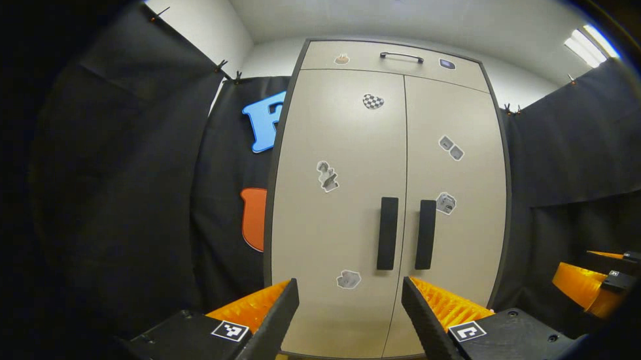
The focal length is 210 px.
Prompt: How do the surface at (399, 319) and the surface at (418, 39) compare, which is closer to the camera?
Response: The surface at (399, 319).

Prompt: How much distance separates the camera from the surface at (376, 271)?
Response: 13.1 inches.

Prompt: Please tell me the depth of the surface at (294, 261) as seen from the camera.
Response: 14.1 inches.

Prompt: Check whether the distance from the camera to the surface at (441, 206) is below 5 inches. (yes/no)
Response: No.

